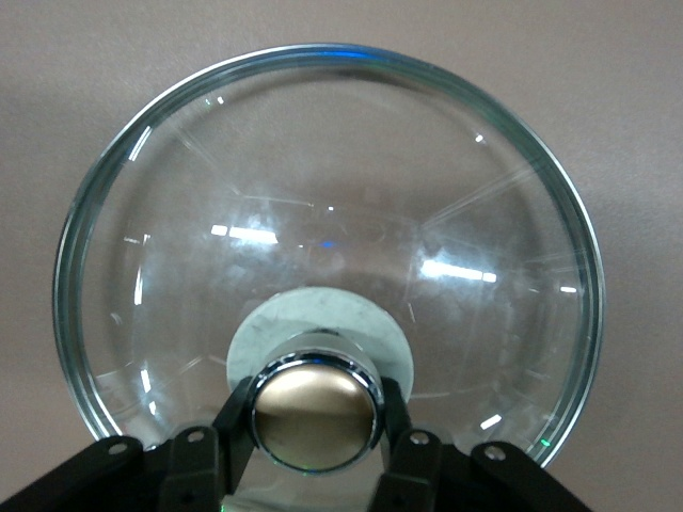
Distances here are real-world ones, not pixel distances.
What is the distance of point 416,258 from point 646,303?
0.375 ft

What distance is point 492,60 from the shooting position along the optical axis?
178 mm

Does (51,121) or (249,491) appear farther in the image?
(249,491)

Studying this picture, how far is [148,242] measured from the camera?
211mm

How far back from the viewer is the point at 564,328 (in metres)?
0.210

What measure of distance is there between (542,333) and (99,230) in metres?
0.229

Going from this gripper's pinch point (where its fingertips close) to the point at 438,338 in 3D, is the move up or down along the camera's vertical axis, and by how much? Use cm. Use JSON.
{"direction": "up", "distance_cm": 2.1}

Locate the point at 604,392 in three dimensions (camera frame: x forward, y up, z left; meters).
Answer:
(0.213, -0.068, -0.135)

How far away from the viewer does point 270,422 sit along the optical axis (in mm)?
133

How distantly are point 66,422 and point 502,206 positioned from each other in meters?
0.257

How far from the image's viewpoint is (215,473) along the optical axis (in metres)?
0.093

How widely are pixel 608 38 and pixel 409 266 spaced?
13.1 cm

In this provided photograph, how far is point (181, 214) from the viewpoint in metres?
0.209

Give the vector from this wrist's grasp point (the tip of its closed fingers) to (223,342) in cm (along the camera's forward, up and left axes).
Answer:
(5.6, 1.8, 5.4)

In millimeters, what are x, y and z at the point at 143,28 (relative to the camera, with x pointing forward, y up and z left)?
(177, 101, 87)

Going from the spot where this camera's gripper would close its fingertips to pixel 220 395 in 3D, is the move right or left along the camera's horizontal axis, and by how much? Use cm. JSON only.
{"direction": "left", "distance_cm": 5.7}

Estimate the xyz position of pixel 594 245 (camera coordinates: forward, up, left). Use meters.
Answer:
(0.188, 0.007, -0.114)

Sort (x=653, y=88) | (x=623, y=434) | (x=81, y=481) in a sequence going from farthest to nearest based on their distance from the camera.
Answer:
(x=623, y=434) → (x=653, y=88) → (x=81, y=481)

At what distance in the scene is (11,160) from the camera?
191 millimetres

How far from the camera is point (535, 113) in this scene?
0.183 meters

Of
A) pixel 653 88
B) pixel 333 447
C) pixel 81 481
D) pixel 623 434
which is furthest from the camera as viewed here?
pixel 623 434

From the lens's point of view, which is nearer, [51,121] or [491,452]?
[491,452]

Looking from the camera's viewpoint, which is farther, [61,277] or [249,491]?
[249,491]

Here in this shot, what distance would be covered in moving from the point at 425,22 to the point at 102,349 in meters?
0.223

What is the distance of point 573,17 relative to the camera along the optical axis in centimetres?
17.4

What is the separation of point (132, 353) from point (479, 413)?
19.0 cm

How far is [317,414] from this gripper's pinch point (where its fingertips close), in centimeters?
3.4
